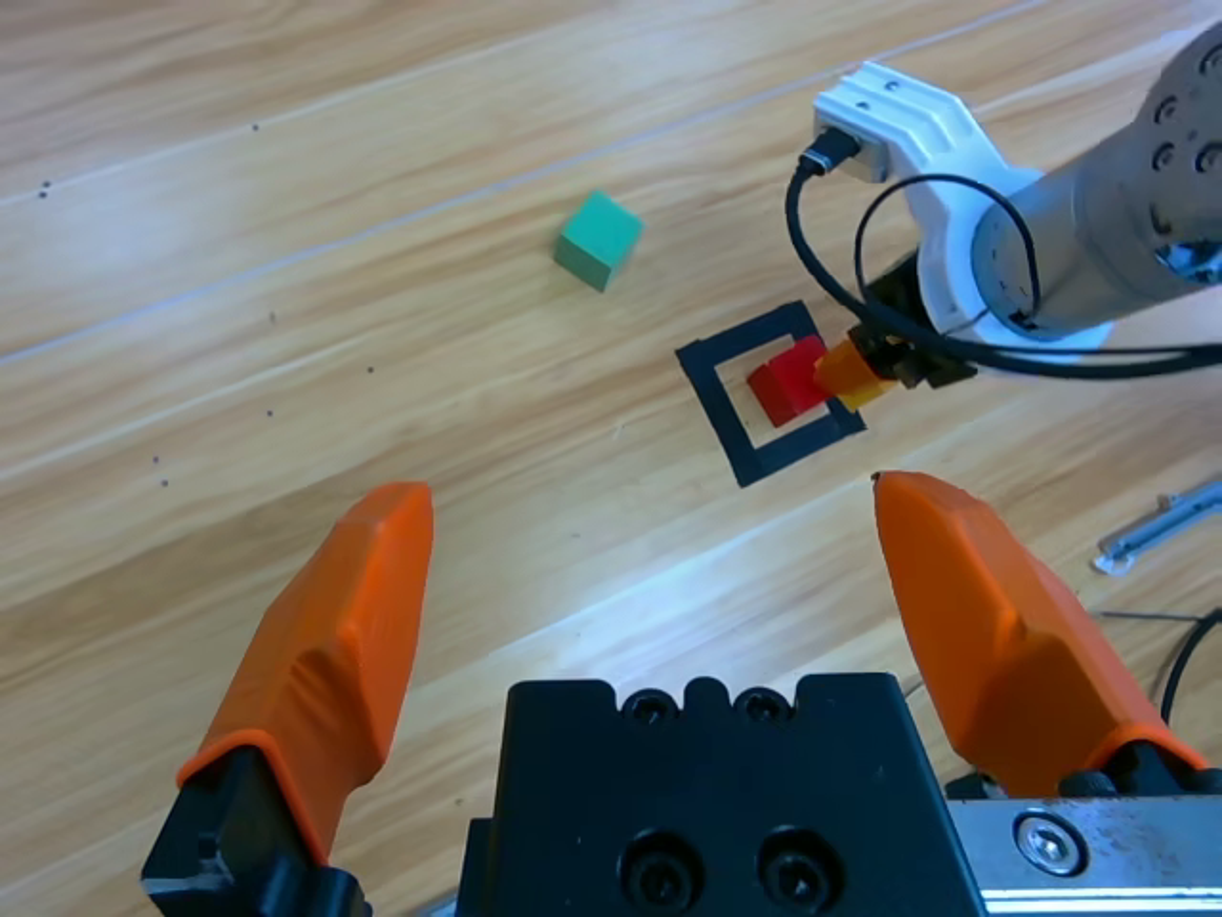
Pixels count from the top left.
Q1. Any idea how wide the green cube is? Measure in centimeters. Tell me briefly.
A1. Looks like 4 cm.

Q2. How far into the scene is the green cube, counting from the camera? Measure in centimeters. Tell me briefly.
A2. 47 cm, roughly.

